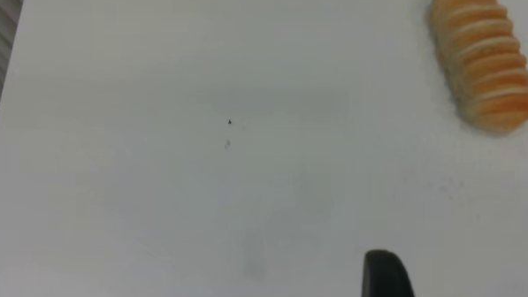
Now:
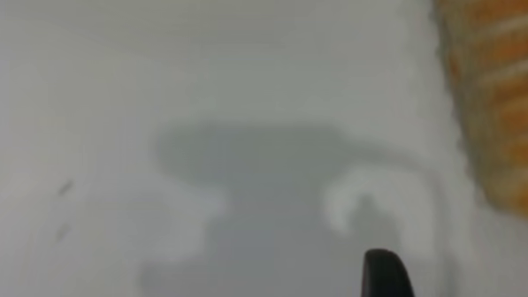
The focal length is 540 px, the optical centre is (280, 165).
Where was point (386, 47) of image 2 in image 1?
[403, 50]
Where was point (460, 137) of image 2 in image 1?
[449, 94]
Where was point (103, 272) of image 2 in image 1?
[248, 166]
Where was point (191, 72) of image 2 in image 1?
[295, 64]
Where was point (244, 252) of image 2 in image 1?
[327, 155]
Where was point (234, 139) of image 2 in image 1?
[320, 97]
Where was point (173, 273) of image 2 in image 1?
[287, 166]
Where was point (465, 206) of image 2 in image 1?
[455, 130]
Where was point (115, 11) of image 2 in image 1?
[255, 36]
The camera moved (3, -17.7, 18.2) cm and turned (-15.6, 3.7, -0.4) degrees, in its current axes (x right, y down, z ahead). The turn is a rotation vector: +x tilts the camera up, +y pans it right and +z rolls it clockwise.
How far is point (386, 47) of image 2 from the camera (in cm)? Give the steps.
Same point in image 1: (403, 50)
Lens distortion: small
Corrected for the turn = (403, 50) rotated by (15.6, -3.7, 0.4) degrees = (379, -114)
Disparity in y = -114 - 47 = -161 px
Pixels from centre = -114 - 165 = -279 px
Depth = (focal length · move down - pixels from centre · move ahead) / disparity = (540 · (-17.7) - (-279) · 18.2) / (-161) = (-9558 - (-5077.8)) / (-161) = -4480.2 / (-161) = 27.8 cm
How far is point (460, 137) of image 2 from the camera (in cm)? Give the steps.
Same point in image 1: (449, 94)
Lens distortion: small
Corrected for the turn = (449, 94) rotated by (15.6, -3.7, 0.4) degrees = (424, -61)
Disparity in y = -61 - 137 = -198 px
Pixels from centre = -61 - 165 = -226 px
Depth = (focal length · move down - pixels from centre · move ahead) / disparity = (540 · (-17.7) - (-226) · 18.2) / (-198) = (-9558 - (-4113.2)) / (-198) = -5444.8 / (-198) = 27.5 cm
